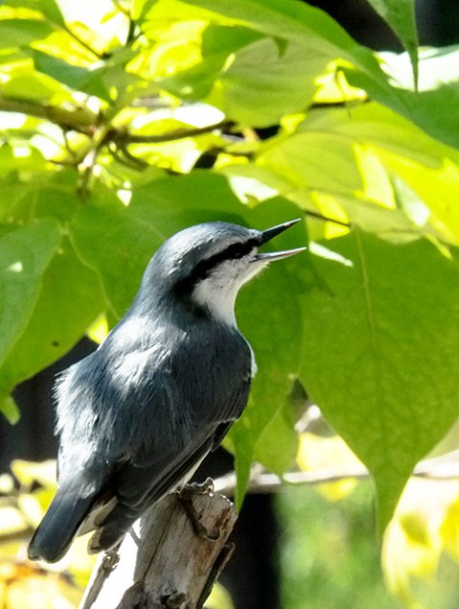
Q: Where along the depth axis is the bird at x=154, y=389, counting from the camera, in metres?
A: 0.429 metres
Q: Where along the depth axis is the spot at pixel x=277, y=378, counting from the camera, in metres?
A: 0.369 metres
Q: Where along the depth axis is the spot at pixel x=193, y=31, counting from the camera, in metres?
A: 0.383 metres
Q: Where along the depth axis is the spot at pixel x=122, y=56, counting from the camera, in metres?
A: 0.364 metres
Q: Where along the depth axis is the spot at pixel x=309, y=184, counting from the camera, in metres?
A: 0.403 metres
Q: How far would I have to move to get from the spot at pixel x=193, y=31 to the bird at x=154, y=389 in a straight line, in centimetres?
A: 10.2 centimetres
